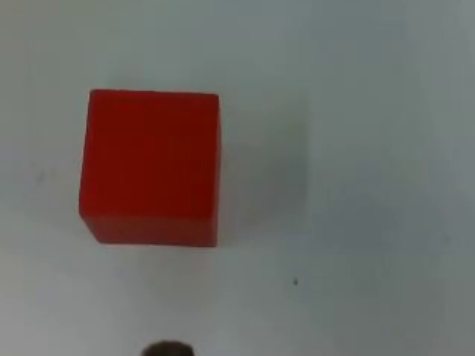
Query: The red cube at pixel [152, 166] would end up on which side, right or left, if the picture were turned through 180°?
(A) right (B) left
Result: A
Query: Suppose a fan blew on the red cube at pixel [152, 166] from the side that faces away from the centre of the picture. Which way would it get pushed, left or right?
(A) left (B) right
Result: B
